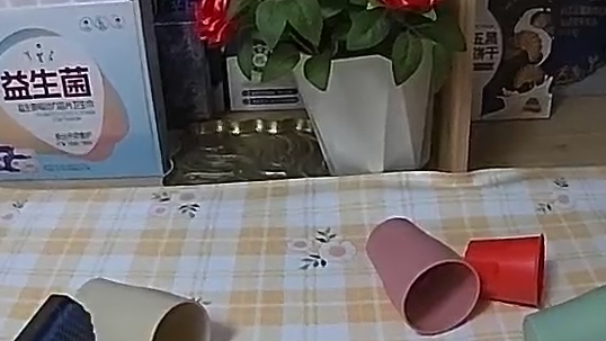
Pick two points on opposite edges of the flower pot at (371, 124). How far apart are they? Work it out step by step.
Real size ≈ 13.1 cm
Edges: (312, 119), (429, 109)
Size in pixels = √((429 - 312)² + (119 - 109)²) = 117 px
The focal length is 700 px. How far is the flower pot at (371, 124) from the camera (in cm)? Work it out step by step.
Distance from the camera = focal length × real size / size in pixels = 700 × 13.1 / 117 = 78.4 cm
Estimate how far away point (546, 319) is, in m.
0.500
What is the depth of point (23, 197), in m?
0.748
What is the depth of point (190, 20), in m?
0.910
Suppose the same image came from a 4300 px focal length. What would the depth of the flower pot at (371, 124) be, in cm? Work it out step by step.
Distance from the camera = focal length × real size / size in pixels = 4300 × 13.1 / 117 = 481.5 cm
